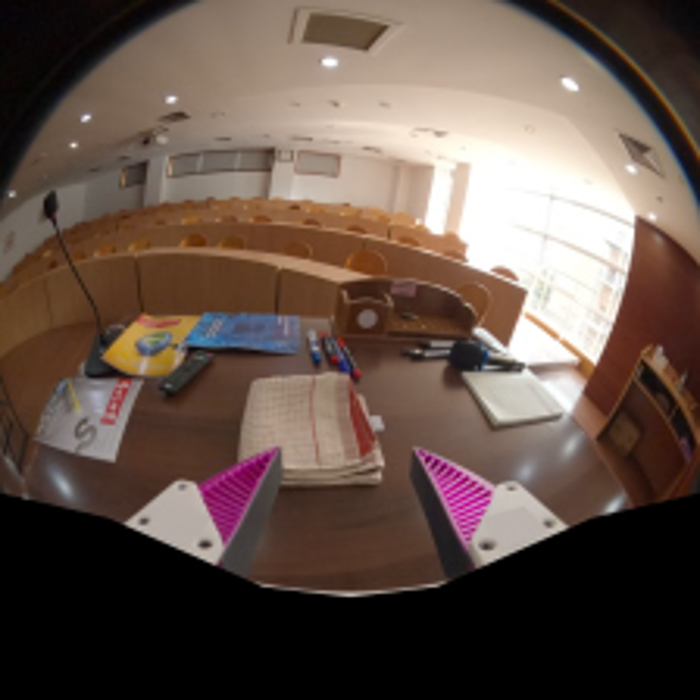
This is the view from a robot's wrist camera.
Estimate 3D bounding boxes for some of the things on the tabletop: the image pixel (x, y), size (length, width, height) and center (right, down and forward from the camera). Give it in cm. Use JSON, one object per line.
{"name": "folded beige cloth", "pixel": [320, 426], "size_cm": [19.2, 17.0, 5.7], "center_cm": [-6.2, 11.3, 38.8]}

